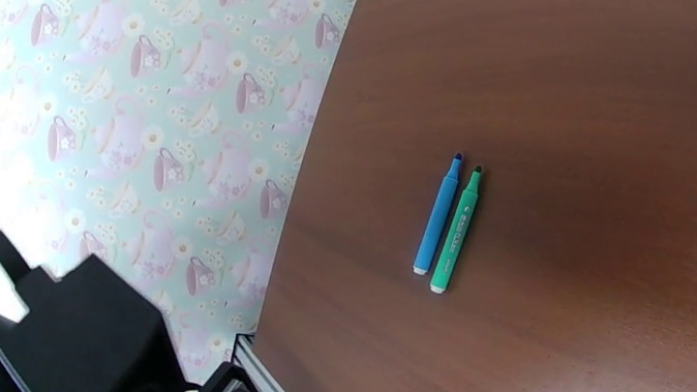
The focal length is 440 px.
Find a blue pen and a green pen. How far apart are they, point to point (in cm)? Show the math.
Blue pen: at (441, 213), depth ≈ 41.7 cm
Green pen: at (458, 232), depth ≈ 39.6 cm
Offset across the image ≈ 2.2 cm
Depth offset = 41.7 − 39.6 = 2.1 cm
Distance = √(offset across the image² + depth offset²) = √(2.2² + 2.1²) = 3.0 cm
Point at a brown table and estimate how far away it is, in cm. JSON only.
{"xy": [635, 63], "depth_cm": 30.0}
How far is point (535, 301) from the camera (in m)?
0.329
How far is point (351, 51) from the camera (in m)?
0.663
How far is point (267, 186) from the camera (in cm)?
73.3
